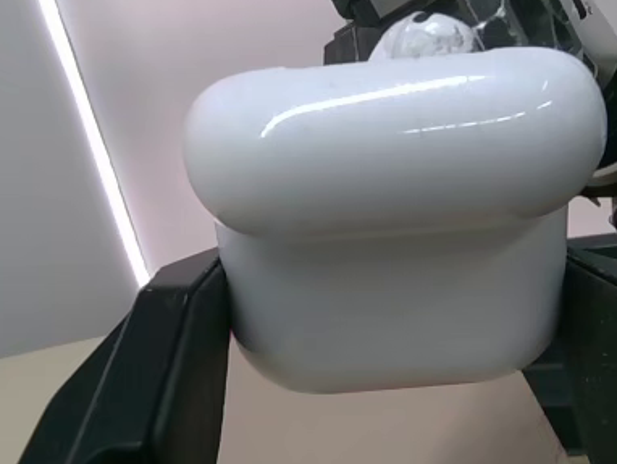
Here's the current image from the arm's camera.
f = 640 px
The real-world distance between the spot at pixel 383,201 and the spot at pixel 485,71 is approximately 0.019 metres.
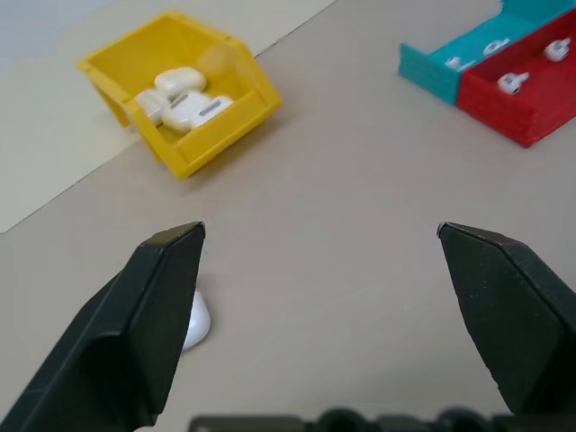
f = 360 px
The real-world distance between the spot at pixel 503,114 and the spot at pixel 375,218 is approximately 0.129 metres.
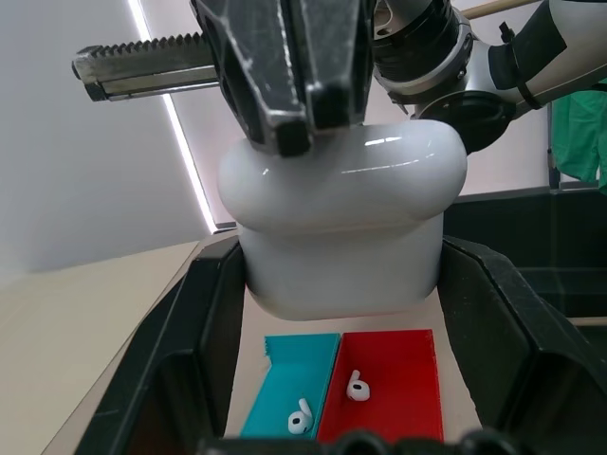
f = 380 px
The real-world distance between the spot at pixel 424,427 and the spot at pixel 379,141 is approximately 0.241 metres.
